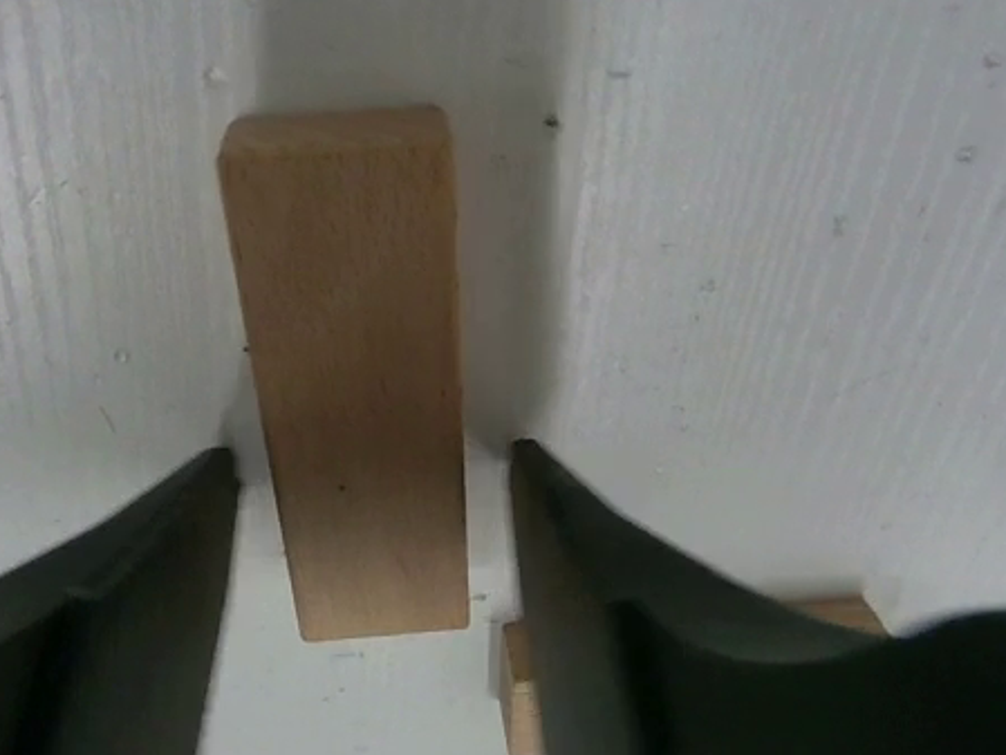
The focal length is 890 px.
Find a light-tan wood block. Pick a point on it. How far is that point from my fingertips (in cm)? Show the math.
Where the fingertips would meet: pixel (372, 464), depth ≈ 14.9 cm
Light-tan wood block: pixel (341, 207), depth ≈ 11.3 cm
Forward = object depth - fingertip depth = 11.3 - 14.9 = -3.6 cm
Right of the fingertips ≈ -0.3 cm
Down from the fingertips ≈ -3.7 cm
Distance = √(forward² + right² + down²) = √((-3.6)² + (-0.3)² + (-3.7)²) = 5.2 cm
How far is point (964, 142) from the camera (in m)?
0.128
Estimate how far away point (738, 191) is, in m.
0.131
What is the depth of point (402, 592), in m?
0.152
